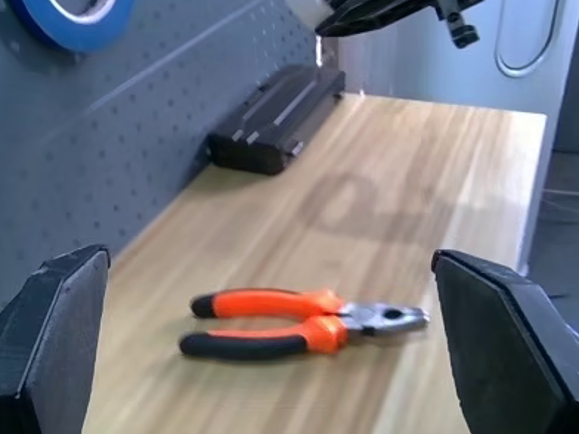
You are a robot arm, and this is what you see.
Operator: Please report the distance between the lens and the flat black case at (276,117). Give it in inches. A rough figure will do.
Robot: The flat black case at (276,117) sits about 23 in away.
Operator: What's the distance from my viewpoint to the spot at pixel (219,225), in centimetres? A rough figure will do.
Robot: Its depth is about 49 cm.
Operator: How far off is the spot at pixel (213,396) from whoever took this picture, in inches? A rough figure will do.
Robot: Somewhere near 14 in.
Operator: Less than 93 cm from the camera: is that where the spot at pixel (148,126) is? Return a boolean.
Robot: True
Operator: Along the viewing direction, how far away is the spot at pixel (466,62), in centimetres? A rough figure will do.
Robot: I'd say 98 cm.
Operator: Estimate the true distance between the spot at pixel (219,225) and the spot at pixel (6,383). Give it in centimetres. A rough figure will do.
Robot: Close to 42 cm.
